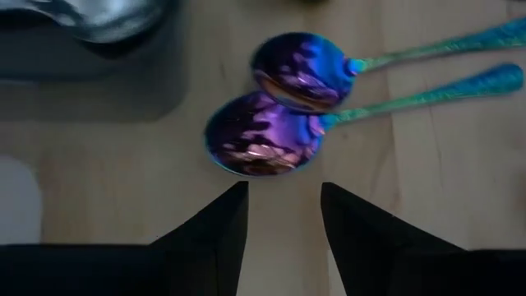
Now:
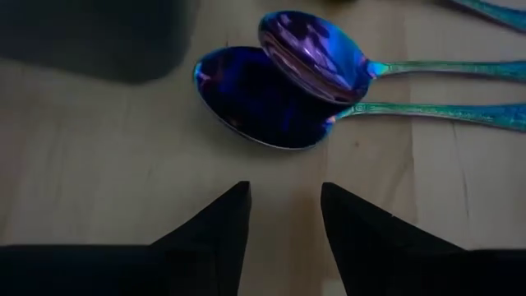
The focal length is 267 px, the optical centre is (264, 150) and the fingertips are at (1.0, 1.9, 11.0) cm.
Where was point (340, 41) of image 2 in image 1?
[324, 52]
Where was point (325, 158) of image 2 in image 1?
[320, 157]
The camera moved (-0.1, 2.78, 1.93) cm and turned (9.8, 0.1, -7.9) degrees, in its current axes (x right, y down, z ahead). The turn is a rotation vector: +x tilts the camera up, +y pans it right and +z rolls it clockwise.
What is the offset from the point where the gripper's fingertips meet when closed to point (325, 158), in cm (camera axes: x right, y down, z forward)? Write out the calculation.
In image 1: (320, 157)
Lens distortion: small
Without the rotation = (320, 157) rotated by (-9.8, -0.1, 7.9) degrees = (316, 211)
Shift in y = 211 - 158 = 53 px
Pixels from centre = 211 - 150 = 61 px
Depth = (focal length * move down - pixels from centre * move ahead) / shift = (267 * 2.78 - 61 * 1.93) / 53 = (742.26 - 117.73) / 53 = 624.53 / 53 = 11.8 cm
Right of the camera = (x - centre x) * depth / focal length = (325 - 264) * 11.8 / 267 = 2.7 cm
Down from the camera = (y - centre y) * depth / focal length = (158 - 150) * 11.8 / 267 = 0.4 cm
Offset = (right, down, depth) - fingertips = (2.7, 0.4, 11.8) - (1.0, 1.9, 11.0) = (1.7, -1.5, 0.8) cm
Would closing now pinch that exact spot? maybe
